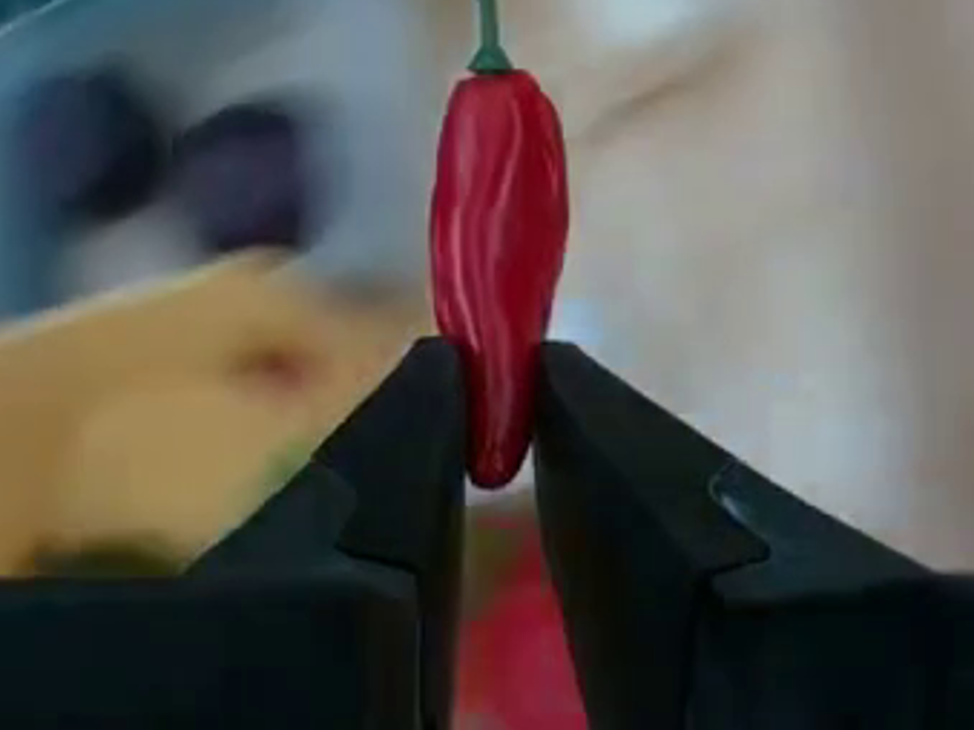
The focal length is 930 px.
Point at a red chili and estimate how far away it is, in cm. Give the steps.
Position in the image: (498, 248)
Edges: (432, 228), (564, 228)
Size in the image = 564 - 432 = 132 px
Actual size: about 1.6 cm
Distance from the camera = focal length * actual size / size in the image = 930 * 1.6 / 132 = 11.3 cm
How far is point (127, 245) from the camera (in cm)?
39.0
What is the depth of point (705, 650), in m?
0.06
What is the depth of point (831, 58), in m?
0.25
